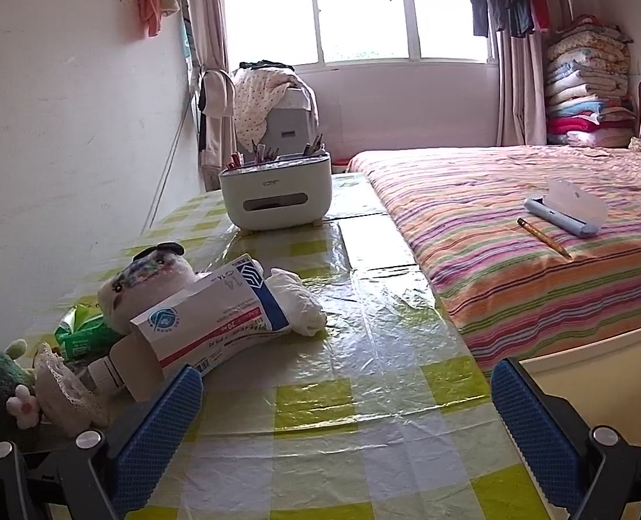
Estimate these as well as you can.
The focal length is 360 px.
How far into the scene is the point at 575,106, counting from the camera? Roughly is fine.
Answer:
approximately 198 cm
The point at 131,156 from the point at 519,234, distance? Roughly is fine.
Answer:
approximately 117 cm
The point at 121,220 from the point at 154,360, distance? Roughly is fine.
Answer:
approximately 94 cm
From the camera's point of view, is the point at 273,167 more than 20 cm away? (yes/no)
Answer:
yes
